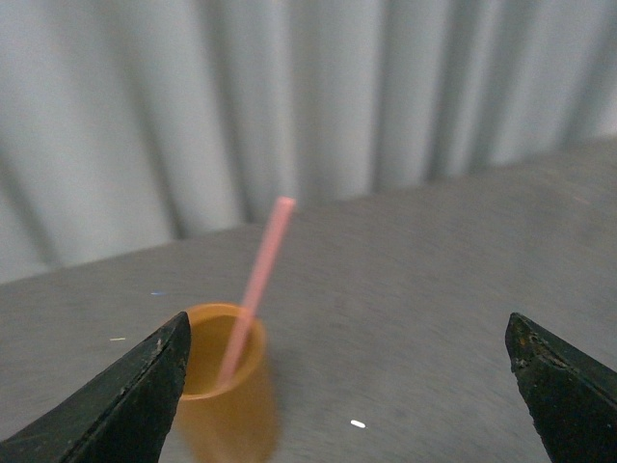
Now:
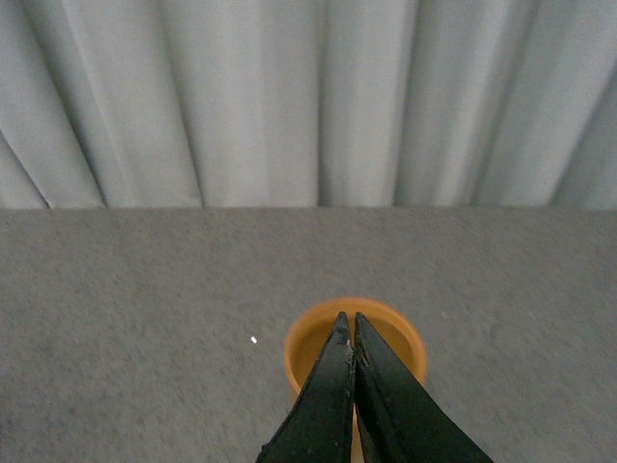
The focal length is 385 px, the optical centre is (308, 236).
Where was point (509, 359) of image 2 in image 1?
[358, 322]
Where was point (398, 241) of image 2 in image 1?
[254, 253]
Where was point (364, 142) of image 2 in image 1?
[202, 172]
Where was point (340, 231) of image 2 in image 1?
[200, 257]
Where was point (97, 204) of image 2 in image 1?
out of view
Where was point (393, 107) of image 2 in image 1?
[219, 138]
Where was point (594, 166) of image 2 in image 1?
[394, 155]
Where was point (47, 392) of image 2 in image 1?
out of view
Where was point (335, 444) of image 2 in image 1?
on the gripper
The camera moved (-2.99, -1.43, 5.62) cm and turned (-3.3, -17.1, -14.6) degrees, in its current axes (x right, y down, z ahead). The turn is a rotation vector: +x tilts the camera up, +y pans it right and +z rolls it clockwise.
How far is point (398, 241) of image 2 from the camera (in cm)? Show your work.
In image 1: (254, 253)
Lens distortion: small
Corrected for the turn = (254, 253) rotated by (3.3, 17.1, 14.6) degrees = (369, 231)
Disparity in x = 369 - 398 = -29 px
Pixels from centre = 369 - 308 = 61 px
Depth = (focal length × move right - pixels from centre × move ahead) / disparity = (385 × (-2.99) - 61 × 5.62) / (-29) = (-1151.15 - 342.82) / (-29) = -1493.97 / (-29) = 51.5 cm
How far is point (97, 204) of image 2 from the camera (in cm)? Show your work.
In image 1: out of view, so can't triangulate
Depth ≈ 56.8 cm
